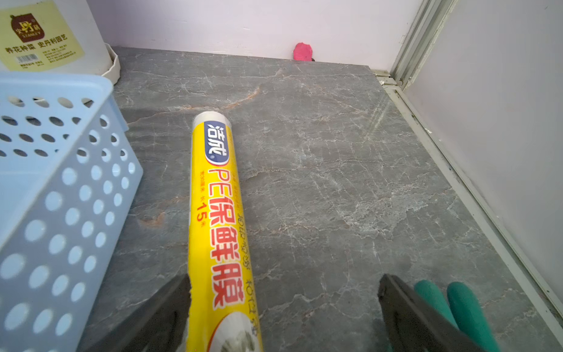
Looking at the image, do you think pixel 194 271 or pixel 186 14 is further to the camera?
pixel 186 14

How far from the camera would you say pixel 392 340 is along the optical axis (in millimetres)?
86

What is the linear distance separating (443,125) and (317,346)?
1.161ft

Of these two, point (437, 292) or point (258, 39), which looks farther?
point (258, 39)

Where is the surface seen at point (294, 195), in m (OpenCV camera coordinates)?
(0.012, 0.017, 0.198)

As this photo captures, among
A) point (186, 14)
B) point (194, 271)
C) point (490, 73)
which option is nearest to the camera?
point (194, 271)

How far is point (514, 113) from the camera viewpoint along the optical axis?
0.257m

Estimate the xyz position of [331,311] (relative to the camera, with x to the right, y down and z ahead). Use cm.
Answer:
(3.5, 8.9, 14.5)

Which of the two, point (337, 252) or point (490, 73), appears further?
point (490, 73)

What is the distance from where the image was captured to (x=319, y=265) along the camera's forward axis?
162 millimetres

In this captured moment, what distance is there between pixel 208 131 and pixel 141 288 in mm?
120

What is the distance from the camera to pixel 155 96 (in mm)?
269

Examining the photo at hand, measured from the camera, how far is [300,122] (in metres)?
0.266

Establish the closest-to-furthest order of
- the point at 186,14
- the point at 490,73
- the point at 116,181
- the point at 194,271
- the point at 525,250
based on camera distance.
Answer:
the point at 194,271, the point at 116,181, the point at 525,250, the point at 490,73, the point at 186,14

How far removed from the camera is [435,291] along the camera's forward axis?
13.9 cm

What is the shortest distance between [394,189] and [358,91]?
0.602 feet

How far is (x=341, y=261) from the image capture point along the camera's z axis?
0.166m

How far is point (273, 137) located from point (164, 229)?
14.2 centimetres

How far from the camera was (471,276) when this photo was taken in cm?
17.2

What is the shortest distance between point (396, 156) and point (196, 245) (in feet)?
0.771

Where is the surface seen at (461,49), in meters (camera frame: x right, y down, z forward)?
(0.287, -0.187, 0.321)

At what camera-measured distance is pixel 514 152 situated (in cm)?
25.4

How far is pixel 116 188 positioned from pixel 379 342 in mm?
210
